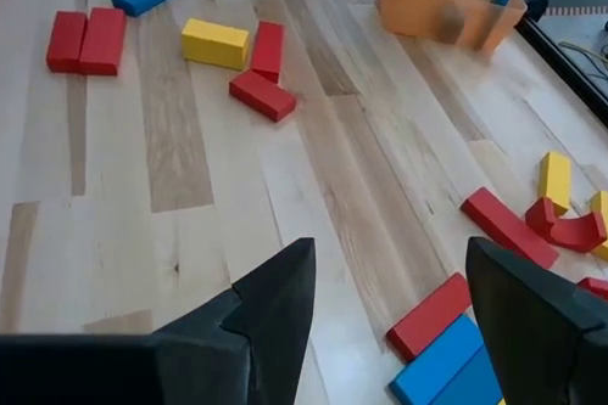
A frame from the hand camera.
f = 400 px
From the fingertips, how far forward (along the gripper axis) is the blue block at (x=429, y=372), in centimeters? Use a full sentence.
Along the gripper's pointing direction, the blue block at (x=429, y=372) lies ahead of the fingertips by 10.2 cm.
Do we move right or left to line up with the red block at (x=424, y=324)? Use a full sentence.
The side of the gripper that the red block at (x=424, y=324) is on is the right.
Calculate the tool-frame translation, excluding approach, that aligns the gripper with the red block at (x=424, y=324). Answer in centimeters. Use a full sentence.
To center the red block at (x=424, y=324) on the tool axis, the gripper moves 3.9 cm right and 13.1 cm down.
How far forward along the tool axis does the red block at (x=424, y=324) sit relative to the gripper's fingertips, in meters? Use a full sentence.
Counting only the direction the gripper points, the red block at (x=424, y=324) is ahead of the jaw tips by 0.129 m.
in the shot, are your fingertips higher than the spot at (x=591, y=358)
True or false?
True.
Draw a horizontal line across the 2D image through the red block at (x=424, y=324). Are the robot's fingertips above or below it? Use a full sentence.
In the 2D image, the robot's fingertips are above the red block at (x=424, y=324).
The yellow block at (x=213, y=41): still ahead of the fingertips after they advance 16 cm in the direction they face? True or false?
true
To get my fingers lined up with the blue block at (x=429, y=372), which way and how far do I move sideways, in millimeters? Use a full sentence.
Compared with the fingertips, the blue block at (x=429, y=372) sits off to the side by 39 mm right.
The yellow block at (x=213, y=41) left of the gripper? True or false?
true
